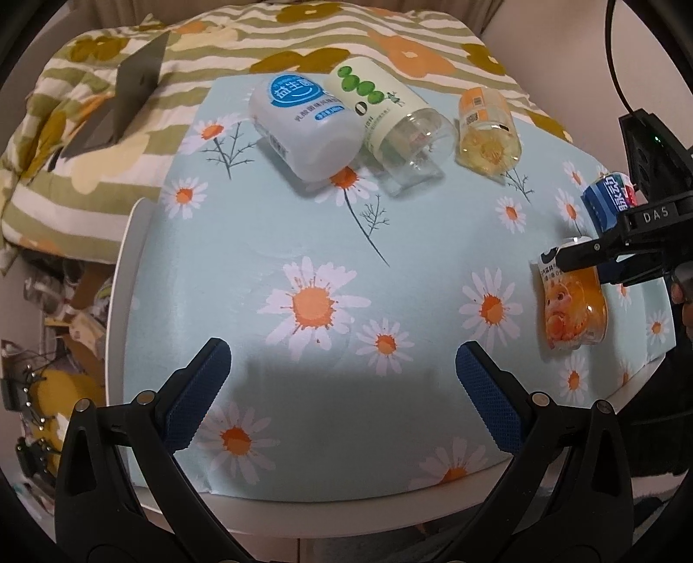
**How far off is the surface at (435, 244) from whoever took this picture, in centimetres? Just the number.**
19.3

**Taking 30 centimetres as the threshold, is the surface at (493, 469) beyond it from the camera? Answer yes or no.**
no

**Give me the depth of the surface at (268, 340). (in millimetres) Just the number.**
154

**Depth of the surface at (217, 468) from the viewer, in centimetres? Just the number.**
11.7

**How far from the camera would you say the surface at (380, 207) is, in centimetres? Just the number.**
19.7

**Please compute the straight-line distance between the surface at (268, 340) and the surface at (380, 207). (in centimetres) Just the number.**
12.3

